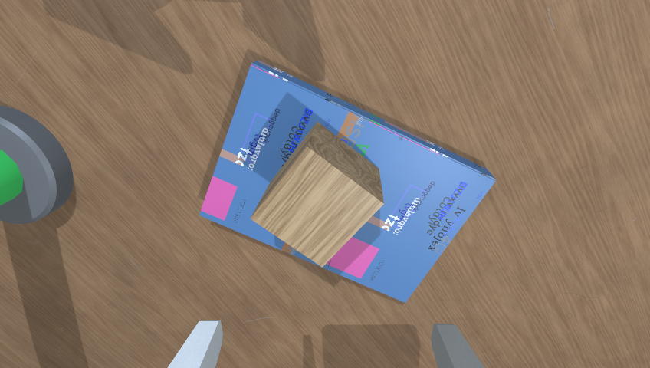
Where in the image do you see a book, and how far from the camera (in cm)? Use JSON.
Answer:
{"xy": [402, 158], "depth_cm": 23.0}

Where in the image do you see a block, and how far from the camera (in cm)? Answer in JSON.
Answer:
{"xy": [320, 196], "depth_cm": 19.1}

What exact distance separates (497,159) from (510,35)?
7.9 centimetres

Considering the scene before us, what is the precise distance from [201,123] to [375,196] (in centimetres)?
13.9

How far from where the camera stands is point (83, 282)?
324 mm

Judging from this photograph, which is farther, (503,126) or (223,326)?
(223,326)

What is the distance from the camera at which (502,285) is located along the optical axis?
0.940ft

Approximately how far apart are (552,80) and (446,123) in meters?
0.066

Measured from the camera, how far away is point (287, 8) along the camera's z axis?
0.711ft

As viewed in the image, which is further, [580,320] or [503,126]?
[580,320]

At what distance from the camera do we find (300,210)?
195 mm

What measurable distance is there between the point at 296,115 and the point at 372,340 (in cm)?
21.8

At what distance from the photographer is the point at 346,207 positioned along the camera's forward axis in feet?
0.630

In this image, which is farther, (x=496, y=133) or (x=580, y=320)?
(x=580, y=320)

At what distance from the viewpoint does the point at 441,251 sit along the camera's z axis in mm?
256

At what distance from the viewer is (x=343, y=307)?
31.0 centimetres

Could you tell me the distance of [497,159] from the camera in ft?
0.801

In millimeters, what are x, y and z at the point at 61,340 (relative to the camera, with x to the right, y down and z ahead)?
(-265, 158, 360)

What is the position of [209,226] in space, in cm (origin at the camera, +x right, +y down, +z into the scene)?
(-9.3, 3.4, 28.7)
